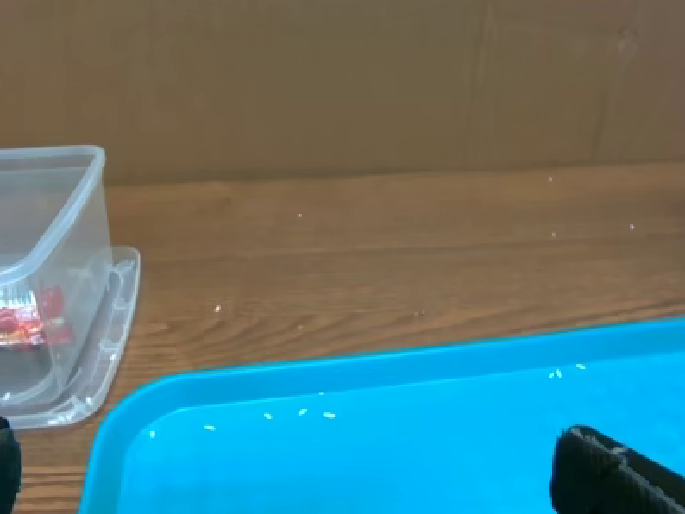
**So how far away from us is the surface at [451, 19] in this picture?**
About 54.6cm

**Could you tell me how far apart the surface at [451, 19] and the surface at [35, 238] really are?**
About 42.5cm

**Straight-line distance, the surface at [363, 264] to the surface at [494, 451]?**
About 19.9cm

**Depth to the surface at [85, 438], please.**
About 30.5cm

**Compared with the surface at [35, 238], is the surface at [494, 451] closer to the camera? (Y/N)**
Y

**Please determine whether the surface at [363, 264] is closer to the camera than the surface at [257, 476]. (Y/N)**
N

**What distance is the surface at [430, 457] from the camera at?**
About 29.8cm

